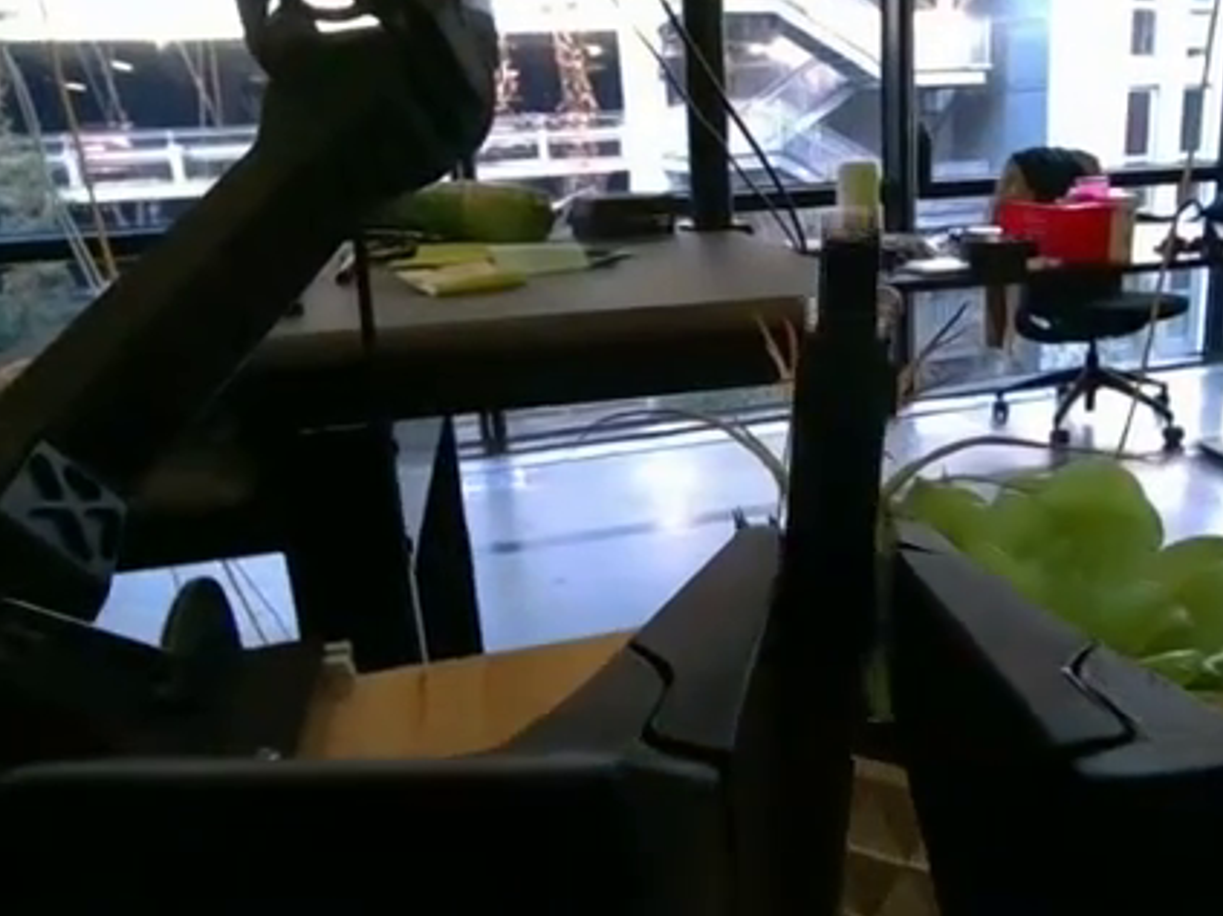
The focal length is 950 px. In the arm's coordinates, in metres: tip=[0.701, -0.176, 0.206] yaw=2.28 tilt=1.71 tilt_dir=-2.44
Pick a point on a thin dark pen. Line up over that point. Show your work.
Thin dark pen: at (828, 460)
Going straight down, the gripper lands at: (845, 565)
Gap right in the picture ≈ -0.002 m
Gap up in the picture ≈ -0.004 m
Picture right, in the arm's axes = (cos(yaw), sin(yaw)) = (cos(2.28), sin(2.28)) = (-0.651, 0.759)
Picture up, in the arm's axes = (-sin(yaw), cos(yaw)) = (-0.759, -0.651)
Move = gap right × picture right + gap up × picture up = -0.002 × (-0.651, 0.759) + (-0.004) × (-0.759, -0.651) = (0.004, 0.001) m
Target = tip + move = (0.701, -0.176) + (0.004, 0.001) = (0.705, -0.175) m
Length of the move = √(0.004² + 0.001²) = 0.004 m
Lined up before moving (within 0.02 m)? 0.004 < 0.02, so yes
